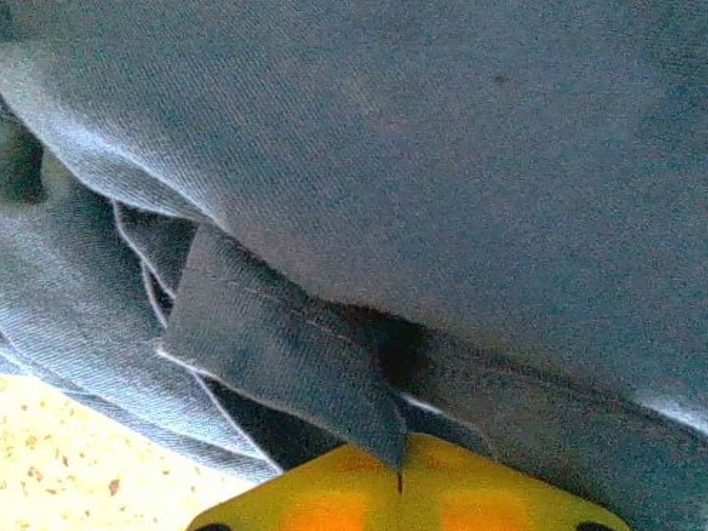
* **more distant of the surface at (438, 199) / the surface at (136, 353):** surface at (136, 353)
* **the surface at (520, 521) depth (from camera) (inches):** 2.6
* **viewer distance to the surface at (406, 477) (inches):** 2.9
* **the surface at (407, 496) camera range (inches):** 2.8
* **distance camera to the surface at (217, 137) (inches):** 3.1
* **spatial distance the surface at (628, 110) to the surface at (520, 521) (inches):** 2.3
* **the surface at (628, 110) distance to camera (inches):** 3.0
* **Distance (the surface at (136, 353), the surface at (407, 496)) (inches):** 2.3
